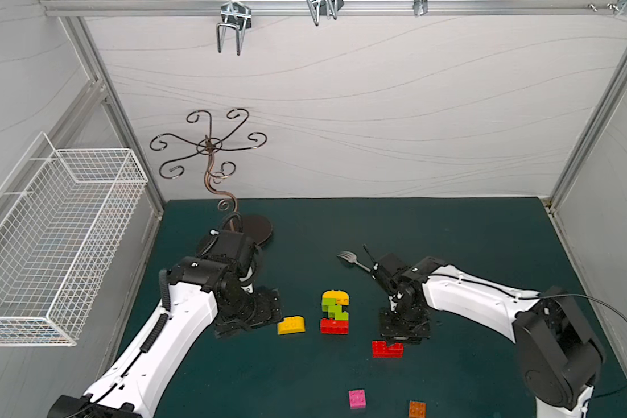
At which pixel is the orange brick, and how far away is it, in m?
(417, 409), 0.841 m
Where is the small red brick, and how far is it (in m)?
(329, 326), 0.959 m
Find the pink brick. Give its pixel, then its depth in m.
(358, 398), 0.857 m
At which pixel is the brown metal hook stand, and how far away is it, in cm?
(258, 230), 114.1 cm
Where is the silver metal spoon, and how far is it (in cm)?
(350, 257), 110.2 cm
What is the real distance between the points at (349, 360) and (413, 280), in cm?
35.0
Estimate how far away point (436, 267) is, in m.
0.70
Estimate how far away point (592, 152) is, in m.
1.11
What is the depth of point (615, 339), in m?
1.01
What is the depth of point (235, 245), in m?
0.66
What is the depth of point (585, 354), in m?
0.53
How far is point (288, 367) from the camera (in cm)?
91.4
